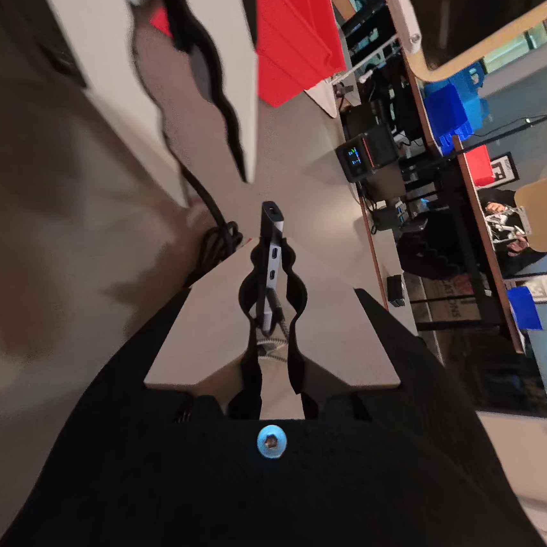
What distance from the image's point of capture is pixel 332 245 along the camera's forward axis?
401mm

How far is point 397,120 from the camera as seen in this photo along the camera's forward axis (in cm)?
219.0

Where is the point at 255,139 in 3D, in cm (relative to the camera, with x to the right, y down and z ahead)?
(-2.2, -16.7, 31.1)

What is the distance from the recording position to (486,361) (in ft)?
10.60

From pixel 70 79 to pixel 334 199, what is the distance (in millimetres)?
363

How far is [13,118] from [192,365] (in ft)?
0.61

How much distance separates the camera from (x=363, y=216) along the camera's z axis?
52.9 centimetres

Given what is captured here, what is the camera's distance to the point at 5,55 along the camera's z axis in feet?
0.48

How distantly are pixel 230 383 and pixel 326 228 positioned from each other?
355 millimetres

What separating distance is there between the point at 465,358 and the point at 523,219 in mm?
2764

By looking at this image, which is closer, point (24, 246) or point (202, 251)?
point (24, 246)

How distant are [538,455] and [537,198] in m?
3.39

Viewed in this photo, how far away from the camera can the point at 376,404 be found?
0.202 ft

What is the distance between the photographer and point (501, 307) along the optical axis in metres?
1.38

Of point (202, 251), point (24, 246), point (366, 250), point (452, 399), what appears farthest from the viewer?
point (366, 250)

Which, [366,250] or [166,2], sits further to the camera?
[366,250]

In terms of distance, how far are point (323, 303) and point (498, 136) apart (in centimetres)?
175.3

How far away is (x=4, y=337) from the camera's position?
130 mm

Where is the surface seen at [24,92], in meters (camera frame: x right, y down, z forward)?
(-0.149, -0.109, 0.151)

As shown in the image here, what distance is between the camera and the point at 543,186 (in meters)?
1.22

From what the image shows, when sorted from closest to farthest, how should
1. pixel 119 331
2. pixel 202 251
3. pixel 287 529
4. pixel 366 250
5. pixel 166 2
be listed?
pixel 287 529, pixel 166 2, pixel 119 331, pixel 202 251, pixel 366 250

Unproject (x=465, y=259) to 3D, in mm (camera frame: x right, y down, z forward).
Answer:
(1082, -82, 1448)

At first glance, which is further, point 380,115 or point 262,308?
point 380,115
